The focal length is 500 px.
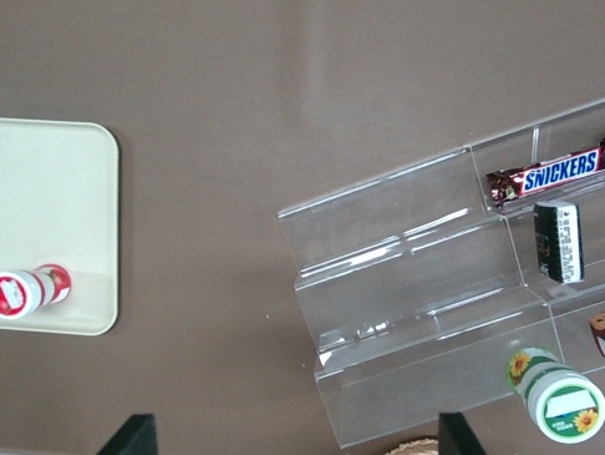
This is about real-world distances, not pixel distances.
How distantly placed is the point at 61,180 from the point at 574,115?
23.73 inches

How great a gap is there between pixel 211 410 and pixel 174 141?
1.108 feet

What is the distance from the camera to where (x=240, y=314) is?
2.008ft

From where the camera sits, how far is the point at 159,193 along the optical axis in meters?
0.607

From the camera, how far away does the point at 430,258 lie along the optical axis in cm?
57.8

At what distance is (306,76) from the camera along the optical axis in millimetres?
573

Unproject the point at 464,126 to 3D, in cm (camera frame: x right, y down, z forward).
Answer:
(18.6, -11.6, 56.0)

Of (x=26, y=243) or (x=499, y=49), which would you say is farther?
(x=26, y=243)

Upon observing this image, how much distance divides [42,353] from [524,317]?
22.80 inches

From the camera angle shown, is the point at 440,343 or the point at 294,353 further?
the point at 294,353

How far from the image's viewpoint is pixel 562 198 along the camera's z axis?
541 mm

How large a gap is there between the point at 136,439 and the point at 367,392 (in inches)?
17.28

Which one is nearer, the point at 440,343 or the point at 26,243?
the point at 440,343

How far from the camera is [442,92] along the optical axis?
560 millimetres

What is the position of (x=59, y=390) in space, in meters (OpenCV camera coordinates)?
(-0.312, 0.211, 0.653)

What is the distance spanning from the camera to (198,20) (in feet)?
1.905

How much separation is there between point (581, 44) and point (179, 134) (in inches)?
18.35

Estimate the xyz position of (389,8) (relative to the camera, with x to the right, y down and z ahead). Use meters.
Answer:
(0.096, -0.243, 0.556)

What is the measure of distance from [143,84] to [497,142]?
41.4 cm

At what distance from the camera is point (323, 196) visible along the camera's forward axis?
0.583 metres

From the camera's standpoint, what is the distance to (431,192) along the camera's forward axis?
0.568 m
